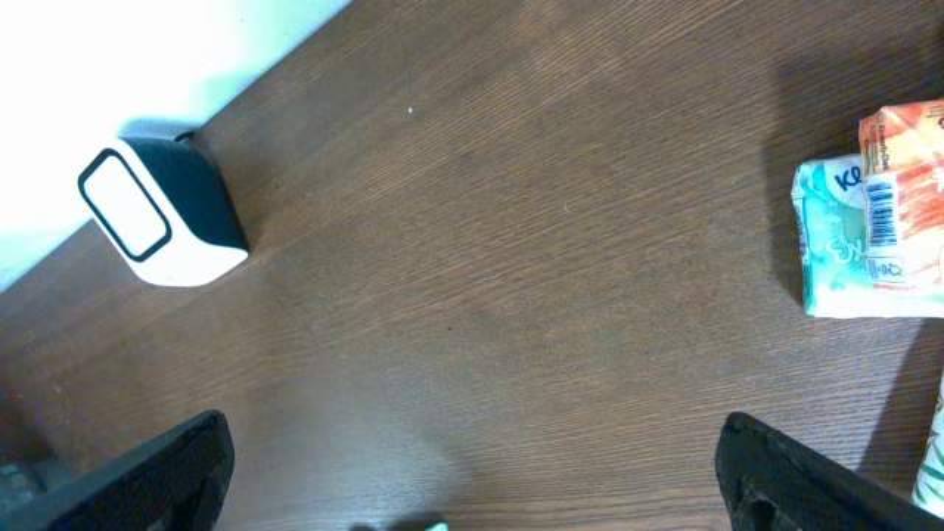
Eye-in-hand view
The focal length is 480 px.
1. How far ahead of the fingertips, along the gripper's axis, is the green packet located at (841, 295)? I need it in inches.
Around 4.8 inches
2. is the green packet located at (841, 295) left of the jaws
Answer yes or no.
No
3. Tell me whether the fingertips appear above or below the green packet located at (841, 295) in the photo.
Below
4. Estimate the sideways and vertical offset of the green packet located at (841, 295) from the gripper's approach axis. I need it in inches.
6.8 inches to the right / 1.3 inches down
